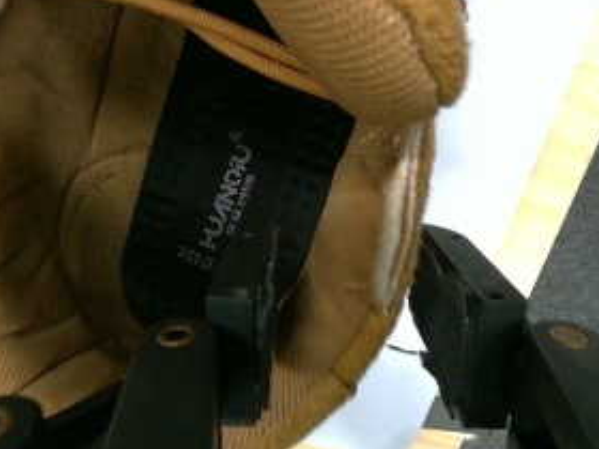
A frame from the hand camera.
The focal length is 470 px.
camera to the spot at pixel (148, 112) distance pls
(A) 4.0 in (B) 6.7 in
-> B
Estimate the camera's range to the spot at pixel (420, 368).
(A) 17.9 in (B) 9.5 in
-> B
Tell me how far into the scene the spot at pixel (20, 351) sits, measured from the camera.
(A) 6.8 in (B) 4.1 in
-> B
